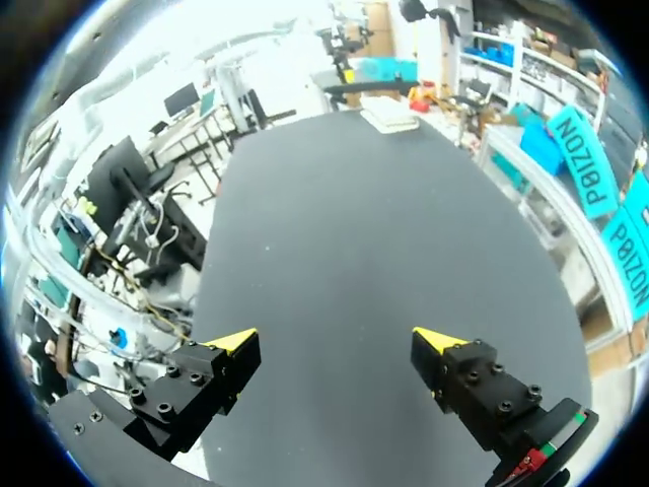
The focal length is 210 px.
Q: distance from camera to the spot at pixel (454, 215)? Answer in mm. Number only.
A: 363
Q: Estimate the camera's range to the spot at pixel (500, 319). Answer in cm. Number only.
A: 24.3
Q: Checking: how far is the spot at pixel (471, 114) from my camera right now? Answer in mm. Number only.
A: 1825
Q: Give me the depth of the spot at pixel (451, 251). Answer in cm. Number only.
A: 32.1
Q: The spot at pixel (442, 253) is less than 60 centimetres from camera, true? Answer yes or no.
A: yes
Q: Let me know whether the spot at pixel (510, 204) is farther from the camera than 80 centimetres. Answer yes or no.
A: no
